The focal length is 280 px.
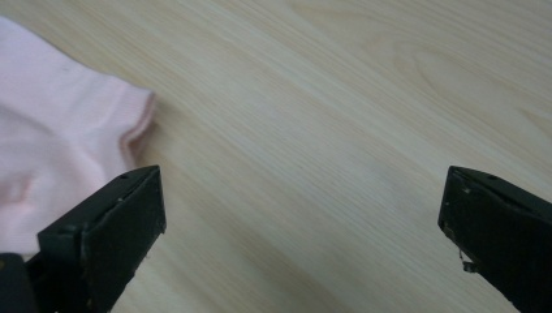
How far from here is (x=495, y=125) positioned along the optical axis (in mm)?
161

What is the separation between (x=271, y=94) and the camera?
0.168 metres

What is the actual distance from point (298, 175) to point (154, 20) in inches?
5.73

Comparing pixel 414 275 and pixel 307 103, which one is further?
pixel 307 103

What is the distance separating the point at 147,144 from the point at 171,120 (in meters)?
0.018

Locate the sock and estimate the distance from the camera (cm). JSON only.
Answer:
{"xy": [59, 150], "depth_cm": 15.3}

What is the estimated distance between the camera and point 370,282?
0.130 metres

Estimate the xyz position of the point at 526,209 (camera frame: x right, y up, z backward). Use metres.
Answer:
(0.056, -0.012, -0.063)

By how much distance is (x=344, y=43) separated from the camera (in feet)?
0.602

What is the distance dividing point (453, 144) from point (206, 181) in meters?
0.137

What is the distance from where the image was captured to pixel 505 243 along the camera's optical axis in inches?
2.57

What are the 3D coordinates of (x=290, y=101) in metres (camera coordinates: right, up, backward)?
(0.009, 0.032, -0.166)

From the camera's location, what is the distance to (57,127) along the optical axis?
0.158m

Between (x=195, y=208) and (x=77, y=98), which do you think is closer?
(x=195, y=208)

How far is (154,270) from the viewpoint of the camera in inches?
5.14

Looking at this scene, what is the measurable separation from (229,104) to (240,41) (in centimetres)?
4.9

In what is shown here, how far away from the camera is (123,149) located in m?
0.151
